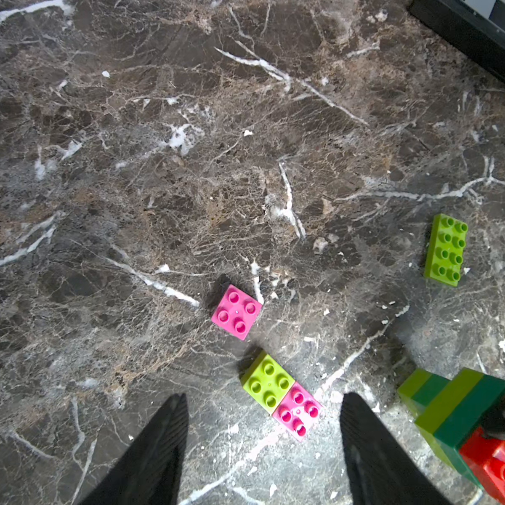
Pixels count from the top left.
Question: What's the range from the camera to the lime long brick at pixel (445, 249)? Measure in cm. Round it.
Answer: Maybe 28 cm.

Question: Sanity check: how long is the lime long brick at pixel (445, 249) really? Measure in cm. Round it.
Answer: Best guess, 6 cm.

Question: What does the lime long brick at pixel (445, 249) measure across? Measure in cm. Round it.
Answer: roughly 4 cm

